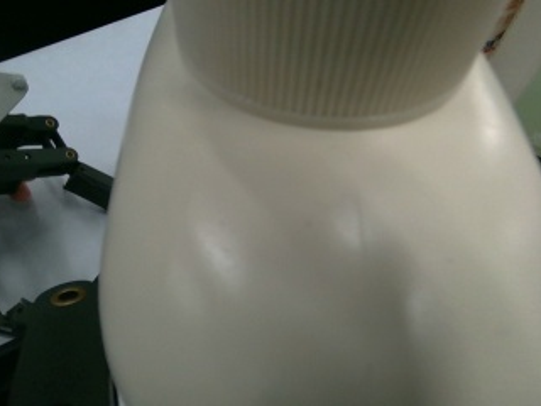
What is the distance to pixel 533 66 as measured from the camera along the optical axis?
0.166m

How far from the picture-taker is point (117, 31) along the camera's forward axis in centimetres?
36.8

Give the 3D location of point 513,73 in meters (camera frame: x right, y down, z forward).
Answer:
(0.116, -0.062, 0.180)

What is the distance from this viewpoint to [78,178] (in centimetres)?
21.8

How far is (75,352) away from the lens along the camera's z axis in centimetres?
6.0

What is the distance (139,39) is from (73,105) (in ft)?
0.345

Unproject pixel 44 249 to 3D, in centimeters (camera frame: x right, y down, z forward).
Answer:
(-14.5, 3.0, 22.9)

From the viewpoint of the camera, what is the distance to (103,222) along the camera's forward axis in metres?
0.242

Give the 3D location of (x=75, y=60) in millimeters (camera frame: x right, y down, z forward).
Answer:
(-186, -136, 339)

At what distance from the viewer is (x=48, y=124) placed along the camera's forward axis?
0.212m

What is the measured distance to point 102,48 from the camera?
351mm

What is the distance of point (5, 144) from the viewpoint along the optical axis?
0.649 feet

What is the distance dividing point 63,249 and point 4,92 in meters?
0.117

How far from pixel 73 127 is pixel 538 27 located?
0.304 metres

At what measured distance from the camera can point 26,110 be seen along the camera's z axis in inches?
11.75

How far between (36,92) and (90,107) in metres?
0.057
